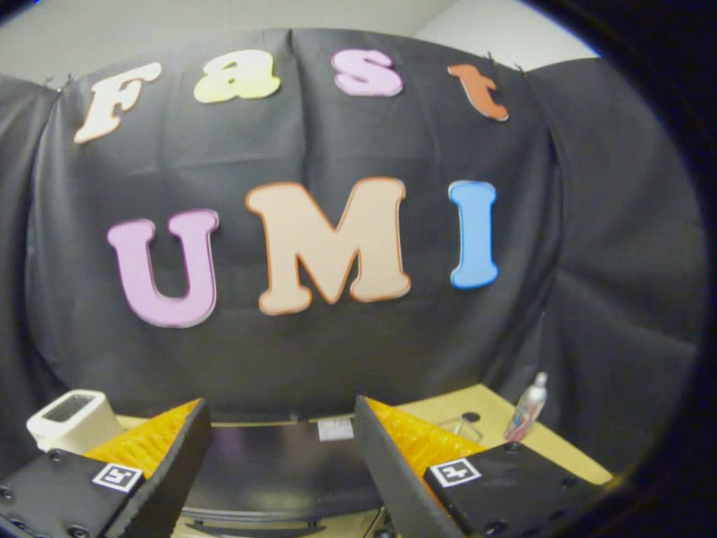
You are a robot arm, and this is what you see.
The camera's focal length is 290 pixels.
distance from camera to the white plastic container at (x=71, y=420):
25 centimetres.
camera depth of the toaster oven at (x=281, y=480):
36 centimetres.
pixel (x=184, y=289) range from camera:
56 centimetres.
pixel (x=97, y=236) depth:
51 centimetres.
sensor-to-pixel (x=529, y=338) distance:
83 centimetres.
